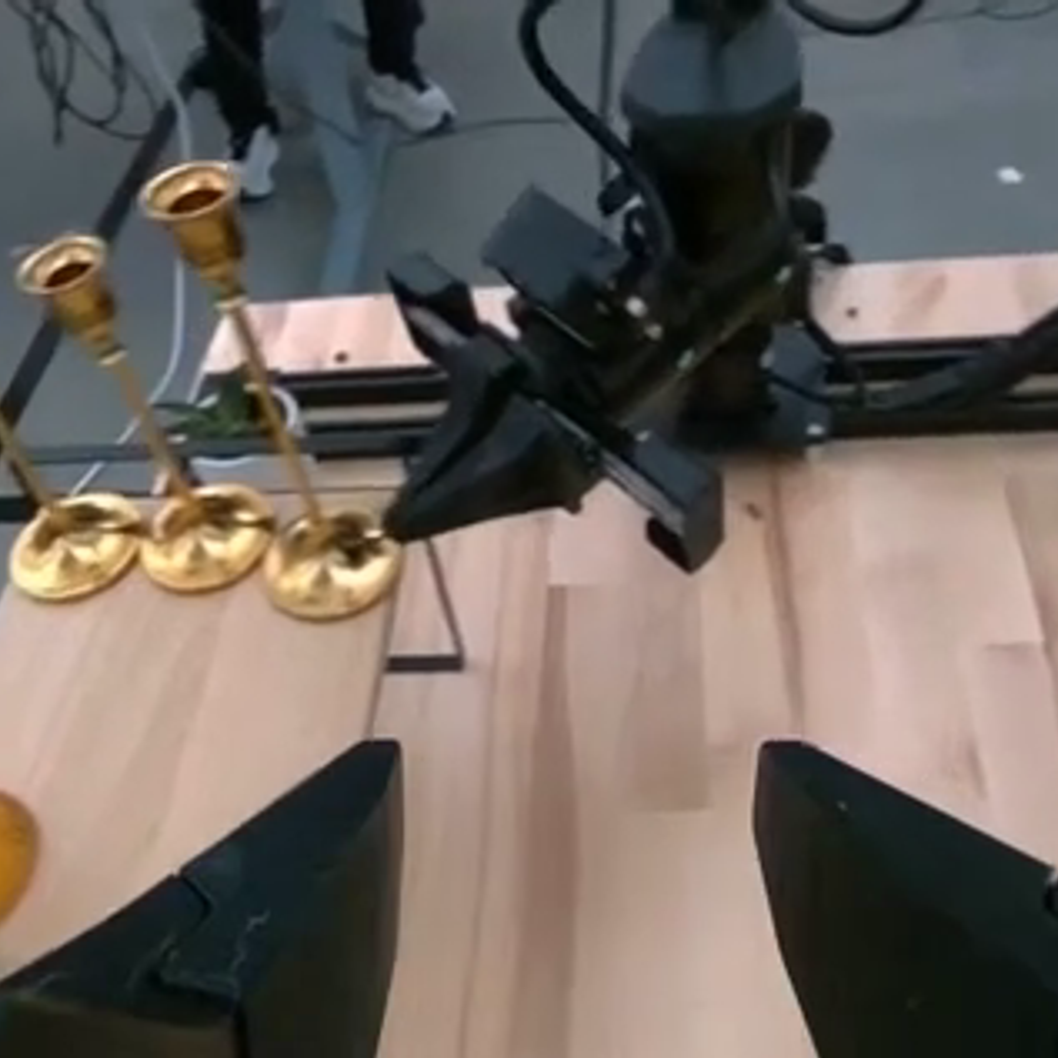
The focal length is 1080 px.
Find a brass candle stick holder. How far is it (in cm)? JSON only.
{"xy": [335, 555], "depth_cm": 50.4}
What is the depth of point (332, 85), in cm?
249.6
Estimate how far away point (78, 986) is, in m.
0.061
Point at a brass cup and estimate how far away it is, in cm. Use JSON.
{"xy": [188, 198], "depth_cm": 37.6}
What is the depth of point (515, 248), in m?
0.392
